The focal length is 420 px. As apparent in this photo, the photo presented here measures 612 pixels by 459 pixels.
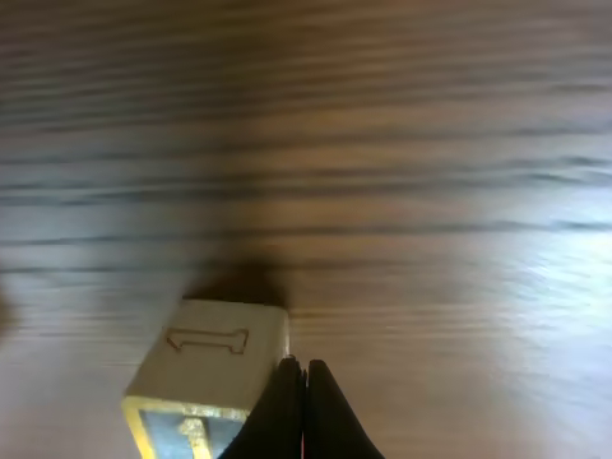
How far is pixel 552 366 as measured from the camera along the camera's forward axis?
0.106 meters

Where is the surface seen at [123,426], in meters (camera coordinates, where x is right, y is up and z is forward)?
(-0.064, -0.069, 0.142)

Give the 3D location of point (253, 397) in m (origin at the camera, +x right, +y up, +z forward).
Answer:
(-0.011, -0.034, 0.084)

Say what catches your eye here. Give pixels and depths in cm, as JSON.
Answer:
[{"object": "yellow-faced cube", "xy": [217, 357], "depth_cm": 9.2}]

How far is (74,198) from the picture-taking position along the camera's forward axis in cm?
9.6

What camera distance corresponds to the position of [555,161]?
0.079 m

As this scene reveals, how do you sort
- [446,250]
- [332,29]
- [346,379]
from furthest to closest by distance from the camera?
[346,379], [446,250], [332,29]

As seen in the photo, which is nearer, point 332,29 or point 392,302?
point 332,29

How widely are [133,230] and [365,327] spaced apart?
0.062 metres

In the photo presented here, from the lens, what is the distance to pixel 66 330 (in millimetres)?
120

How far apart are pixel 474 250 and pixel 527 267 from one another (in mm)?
12

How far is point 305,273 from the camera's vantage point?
3.93 inches

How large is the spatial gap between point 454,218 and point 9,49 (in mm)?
96

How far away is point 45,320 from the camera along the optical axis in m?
0.119

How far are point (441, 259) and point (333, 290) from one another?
2.6 centimetres

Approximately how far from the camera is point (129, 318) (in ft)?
0.376

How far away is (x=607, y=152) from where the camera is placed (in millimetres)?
78

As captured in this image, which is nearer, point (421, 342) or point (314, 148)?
point (314, 148)
